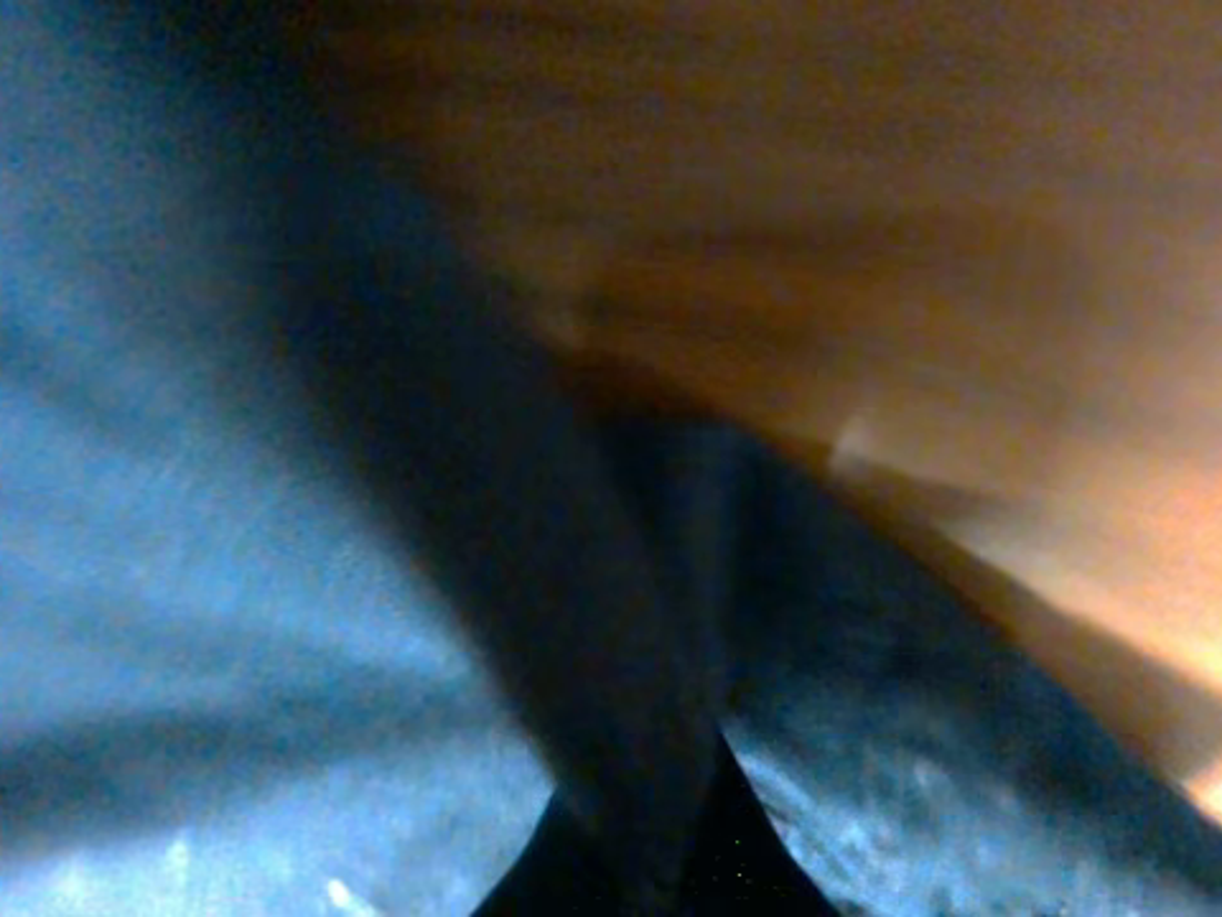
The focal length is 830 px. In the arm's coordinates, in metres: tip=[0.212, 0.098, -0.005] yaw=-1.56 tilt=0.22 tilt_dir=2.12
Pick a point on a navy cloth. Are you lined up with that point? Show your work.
Navy cloth: pixel (655, 762)
Spot straight below the gripper: (662, 687)
Offset right in the image ≈ 0.003 m
Offset up in the image ≈ 0.015 m (measured parallel to the ground, though from here the point appears below the landing spot)
Image right, in the arm's axes = (cos(yaw), sin(yaw)) = (cos(-1.56), sin(-1.56)) = (0.011, -1.000)
Image up, in the arm's axes = (-sin(yaw), cos(yaw)) = (1.000, 0.011)
Move = offset right × image right + offset up × image up = 0.003 × (0.011, -1.000) + 0.015 × (1.000, 0.011) = (0.015, -0.003) m
Goal = tip + move = (0.212, 0.098) + (0.015, -0.003) = (0.227, 0.095) m
Length of the move = √(0.015² + (-0.003)²) = 0.015 m
Lined up (within 0.02 m)? 0.015 < 0.02, so yes
